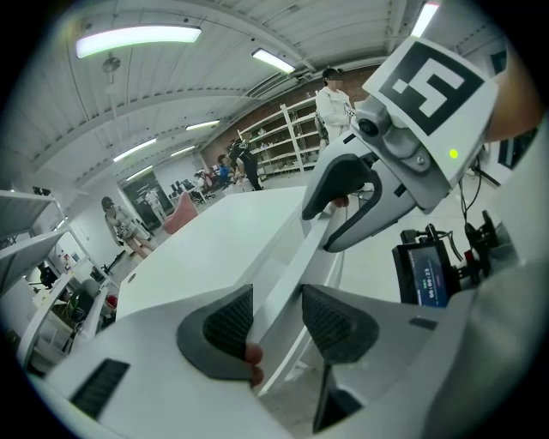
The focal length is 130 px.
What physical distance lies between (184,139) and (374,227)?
686.0cm

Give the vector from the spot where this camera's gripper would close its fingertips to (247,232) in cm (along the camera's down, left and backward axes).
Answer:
(-1.6, 8.8, -25.5)

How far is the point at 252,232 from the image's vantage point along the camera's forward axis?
1.165 feet

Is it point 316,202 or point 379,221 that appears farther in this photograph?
point 316,202

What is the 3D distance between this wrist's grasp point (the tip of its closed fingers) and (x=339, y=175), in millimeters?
124

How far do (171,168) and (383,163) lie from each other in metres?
7.119

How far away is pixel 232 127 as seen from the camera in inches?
180.03

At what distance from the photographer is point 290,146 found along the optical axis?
12.516 feet

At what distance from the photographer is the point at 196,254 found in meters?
0.357

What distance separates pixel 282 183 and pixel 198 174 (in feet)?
11.372

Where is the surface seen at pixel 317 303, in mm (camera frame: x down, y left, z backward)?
(55, -28, -74)

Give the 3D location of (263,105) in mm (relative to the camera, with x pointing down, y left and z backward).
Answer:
(-3859, 387, -3517)

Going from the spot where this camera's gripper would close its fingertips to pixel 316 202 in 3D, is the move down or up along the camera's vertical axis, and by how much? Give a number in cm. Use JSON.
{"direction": "up", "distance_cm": 7.3}

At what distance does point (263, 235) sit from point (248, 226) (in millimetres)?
85

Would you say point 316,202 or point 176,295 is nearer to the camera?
point 316,202

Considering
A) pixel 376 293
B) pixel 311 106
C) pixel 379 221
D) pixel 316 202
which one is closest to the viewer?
pixel 379 221

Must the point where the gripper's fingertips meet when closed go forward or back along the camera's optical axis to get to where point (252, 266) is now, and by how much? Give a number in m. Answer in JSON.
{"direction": "forward", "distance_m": 0.149}

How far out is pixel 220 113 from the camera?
364.8 centimetres

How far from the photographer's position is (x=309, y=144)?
3718 mm

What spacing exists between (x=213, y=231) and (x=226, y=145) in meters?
6.157

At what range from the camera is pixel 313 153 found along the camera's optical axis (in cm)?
382.8

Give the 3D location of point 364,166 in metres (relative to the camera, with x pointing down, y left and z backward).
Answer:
(-0.054, -0.091, -0.110)

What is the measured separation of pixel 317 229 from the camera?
139 mm

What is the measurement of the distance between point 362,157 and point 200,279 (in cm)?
36.1

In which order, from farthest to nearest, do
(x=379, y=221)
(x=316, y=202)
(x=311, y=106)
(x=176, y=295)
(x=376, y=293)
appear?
(x=311, y=106) → (x=376, y=293) → (x=176, y=295) → (x=316, y=202) → (x=379, y=221)

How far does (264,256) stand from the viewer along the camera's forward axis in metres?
0.287

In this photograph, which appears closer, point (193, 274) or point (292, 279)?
point (292, 279)
